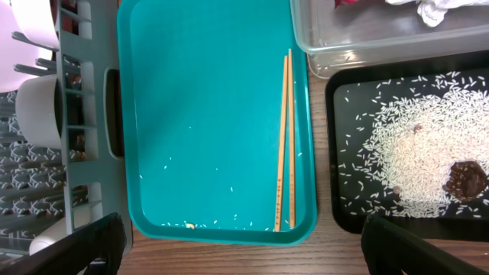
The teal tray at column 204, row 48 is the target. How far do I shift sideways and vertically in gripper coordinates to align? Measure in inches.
2.4 in to the left, 1.4 in up
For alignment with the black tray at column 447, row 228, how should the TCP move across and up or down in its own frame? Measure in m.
0.227 m to the right, 0.134 m down
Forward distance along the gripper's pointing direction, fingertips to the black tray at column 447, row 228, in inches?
5.3 in
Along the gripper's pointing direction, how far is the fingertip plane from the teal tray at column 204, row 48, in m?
0.326 m
